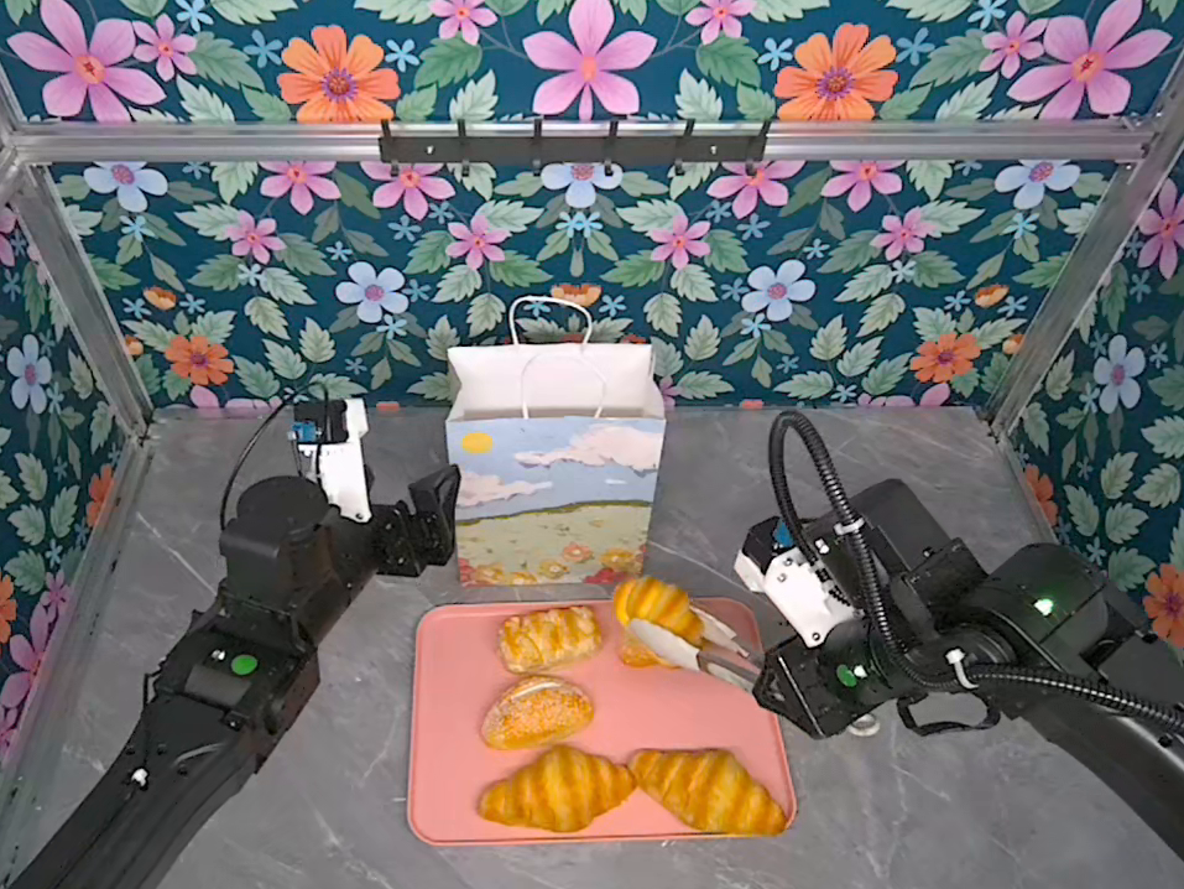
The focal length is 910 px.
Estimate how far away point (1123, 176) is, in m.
0.971
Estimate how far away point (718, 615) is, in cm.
79.4
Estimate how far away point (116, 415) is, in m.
1.240
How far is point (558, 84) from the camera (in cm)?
91.8
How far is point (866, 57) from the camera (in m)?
0.893
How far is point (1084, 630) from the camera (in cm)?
45.5
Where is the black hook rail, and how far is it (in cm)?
(538, 146), 94.0 cm
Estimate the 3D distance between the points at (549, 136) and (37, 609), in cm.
79.1
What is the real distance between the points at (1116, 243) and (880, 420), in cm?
33.4
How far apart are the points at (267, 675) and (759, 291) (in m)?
0.802
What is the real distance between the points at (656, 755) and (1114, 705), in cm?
52.0
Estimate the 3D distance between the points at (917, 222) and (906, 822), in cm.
66.0
